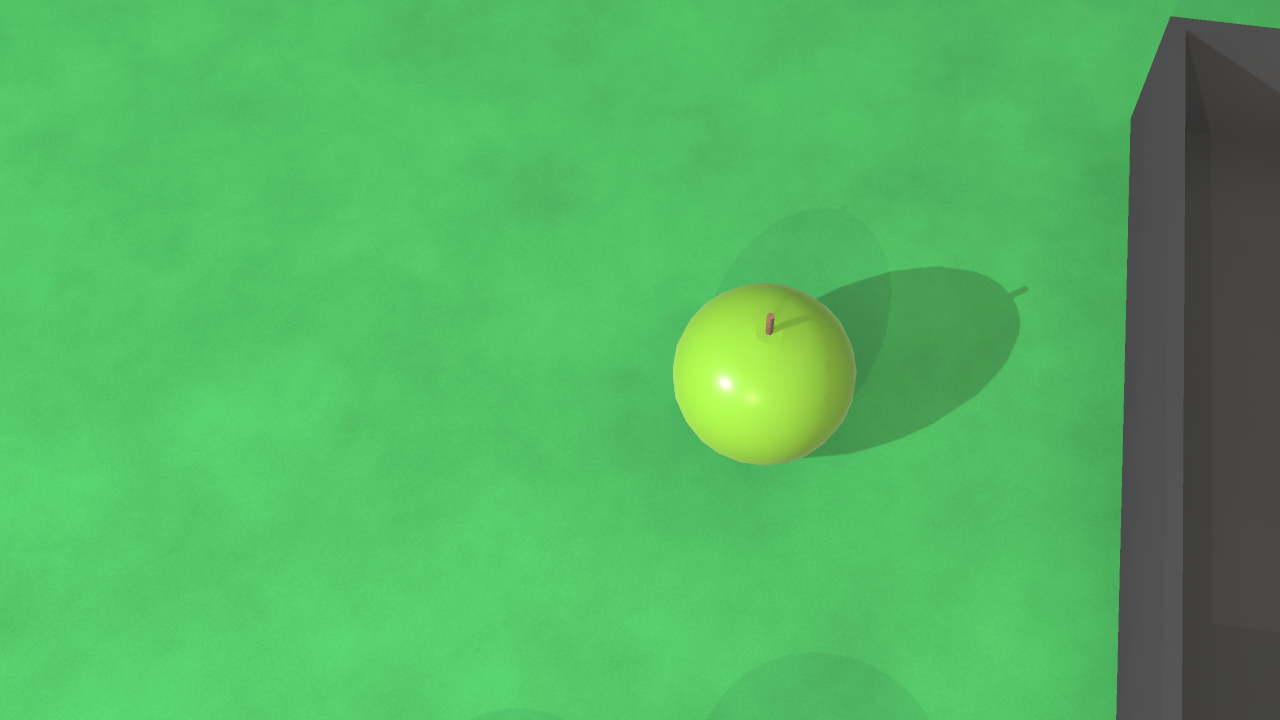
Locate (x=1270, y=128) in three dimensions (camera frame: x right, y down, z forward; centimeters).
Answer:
(24.1, -8.8, 67.9)

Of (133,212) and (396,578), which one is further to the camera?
(133,212)

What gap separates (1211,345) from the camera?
0.642 meters

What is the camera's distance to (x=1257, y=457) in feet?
2.034

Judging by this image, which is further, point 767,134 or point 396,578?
point 767,134

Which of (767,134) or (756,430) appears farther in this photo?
(767,134)

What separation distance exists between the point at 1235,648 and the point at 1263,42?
21.7 centimetres

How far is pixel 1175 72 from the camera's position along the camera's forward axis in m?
0.629

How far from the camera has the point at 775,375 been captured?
0.578m

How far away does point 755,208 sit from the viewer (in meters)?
0.675

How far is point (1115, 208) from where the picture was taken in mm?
675

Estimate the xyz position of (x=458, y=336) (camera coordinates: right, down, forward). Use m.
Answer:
(-0.066, -0.009, 0.649)

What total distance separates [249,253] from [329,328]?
4.6cm

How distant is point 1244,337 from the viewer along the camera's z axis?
2.111 ft

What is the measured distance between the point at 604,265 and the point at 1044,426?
0.559 feet

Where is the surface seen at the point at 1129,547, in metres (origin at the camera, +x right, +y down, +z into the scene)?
(0.163, 0.062, 0.592)

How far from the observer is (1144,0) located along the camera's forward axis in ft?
2.375

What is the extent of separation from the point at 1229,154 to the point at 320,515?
368 millimetres

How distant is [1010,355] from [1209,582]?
0.106 metres

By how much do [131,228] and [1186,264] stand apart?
395mm

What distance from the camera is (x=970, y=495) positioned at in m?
0.617
